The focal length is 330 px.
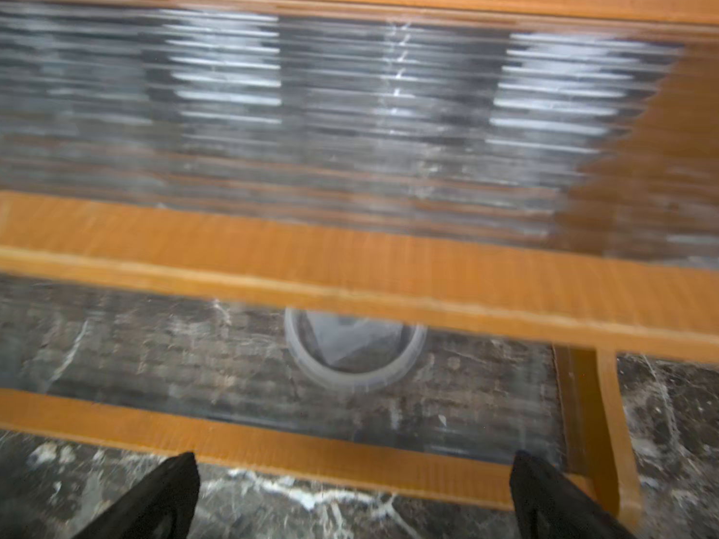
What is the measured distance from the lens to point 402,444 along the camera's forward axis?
20.2 centimetres

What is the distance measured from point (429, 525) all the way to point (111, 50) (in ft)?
0.86

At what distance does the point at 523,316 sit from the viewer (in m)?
0.07

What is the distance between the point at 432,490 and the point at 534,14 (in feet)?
0.70

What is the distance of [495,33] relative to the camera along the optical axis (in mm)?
134

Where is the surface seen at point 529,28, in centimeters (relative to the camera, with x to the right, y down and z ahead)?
(6.7, -8.9, 13.5)

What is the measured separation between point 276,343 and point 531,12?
215mm

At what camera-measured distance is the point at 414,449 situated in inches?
7.88

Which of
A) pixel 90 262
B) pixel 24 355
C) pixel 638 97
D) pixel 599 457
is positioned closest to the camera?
pixel 90 262

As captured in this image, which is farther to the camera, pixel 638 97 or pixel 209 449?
pixel 209 449

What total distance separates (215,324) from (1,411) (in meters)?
0.13

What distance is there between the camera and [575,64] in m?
0.13

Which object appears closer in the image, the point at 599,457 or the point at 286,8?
the point at 286,8

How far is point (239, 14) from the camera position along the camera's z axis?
0.14m

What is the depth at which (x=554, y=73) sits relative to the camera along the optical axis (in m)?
0.12

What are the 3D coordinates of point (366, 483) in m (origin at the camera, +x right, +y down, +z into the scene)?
(0.004, 0.109, 0.172)

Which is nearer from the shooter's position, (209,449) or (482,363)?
(209,449)

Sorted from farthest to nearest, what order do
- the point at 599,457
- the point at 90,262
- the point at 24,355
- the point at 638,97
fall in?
the point at 24,355
the point at 599,457
the point at 638,97
the point at 90,262

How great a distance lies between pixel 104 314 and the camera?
0.23m

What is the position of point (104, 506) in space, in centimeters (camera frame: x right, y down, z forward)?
(-15.1, 13.1, 18.2)

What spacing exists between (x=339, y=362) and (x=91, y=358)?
0.17 m

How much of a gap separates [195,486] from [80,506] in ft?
0.54

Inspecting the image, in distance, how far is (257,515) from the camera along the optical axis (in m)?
0.18
